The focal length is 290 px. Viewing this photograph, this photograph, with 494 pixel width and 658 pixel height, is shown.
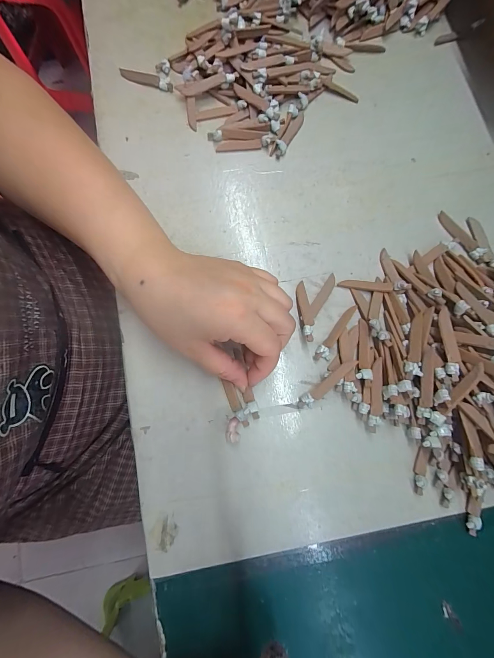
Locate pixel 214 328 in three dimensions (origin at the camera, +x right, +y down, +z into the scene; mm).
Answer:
(-21, 0, 188)

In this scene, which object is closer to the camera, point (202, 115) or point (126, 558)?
point (202, 115)

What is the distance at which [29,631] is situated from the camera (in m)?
0.235

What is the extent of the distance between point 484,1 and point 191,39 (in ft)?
1.000

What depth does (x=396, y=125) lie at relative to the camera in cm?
28.9

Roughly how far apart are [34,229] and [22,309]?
149 millimetres

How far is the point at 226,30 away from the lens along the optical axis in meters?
0.275

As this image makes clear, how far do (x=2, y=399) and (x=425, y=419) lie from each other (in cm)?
31.2

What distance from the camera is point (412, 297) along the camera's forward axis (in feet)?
0.814

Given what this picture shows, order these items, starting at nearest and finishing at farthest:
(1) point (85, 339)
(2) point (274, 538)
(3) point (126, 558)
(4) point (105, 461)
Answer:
(2) point (274, 538), (1) point (85, 339), (4) point (105, 461), (3) point (126, 558)

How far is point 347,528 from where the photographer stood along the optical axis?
223 mm

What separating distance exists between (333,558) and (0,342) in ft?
0.955

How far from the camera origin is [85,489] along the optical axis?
0.346m

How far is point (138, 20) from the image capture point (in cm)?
32.1

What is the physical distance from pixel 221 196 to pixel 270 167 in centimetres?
5.8

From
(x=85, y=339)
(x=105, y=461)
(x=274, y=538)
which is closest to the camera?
(x=274, y=538)

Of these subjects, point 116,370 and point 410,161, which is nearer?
point 410,161

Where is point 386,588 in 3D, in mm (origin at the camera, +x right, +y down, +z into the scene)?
(106, 196, 216)

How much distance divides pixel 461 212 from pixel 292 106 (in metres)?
0.194

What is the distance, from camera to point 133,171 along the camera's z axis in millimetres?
282

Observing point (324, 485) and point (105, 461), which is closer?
point (324, 485)

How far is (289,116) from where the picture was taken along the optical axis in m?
0.285

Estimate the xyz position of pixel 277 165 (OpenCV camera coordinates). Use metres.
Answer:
(0.031, -0.162, 0.284)
